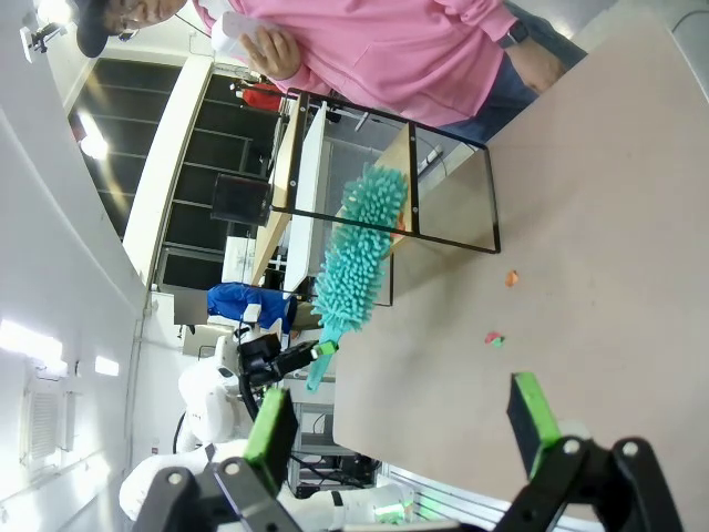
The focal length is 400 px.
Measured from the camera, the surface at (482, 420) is 22 in away.
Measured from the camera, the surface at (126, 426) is 176 in away.
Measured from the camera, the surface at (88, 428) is 122 in away.
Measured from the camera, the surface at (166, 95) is 197 in away.
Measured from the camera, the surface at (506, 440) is 20 in away.
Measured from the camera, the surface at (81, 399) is 116 in away.
